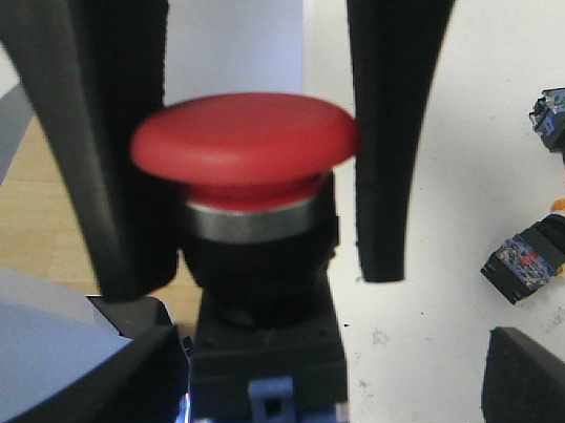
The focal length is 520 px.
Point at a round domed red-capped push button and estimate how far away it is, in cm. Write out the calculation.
Position in the image: (246, 151)
Opposite edges: (131, 151), (354, 151)
Span in pixels = 354 - 131 = 223 px
Actual span ~ 3.5 cm
Distance from the camera = focal length * actual span / span in pixels = 520 * 3.5 / 223 = 8.2 cm
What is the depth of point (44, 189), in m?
1.232
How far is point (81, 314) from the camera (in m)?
0.862
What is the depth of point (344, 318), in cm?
35.3
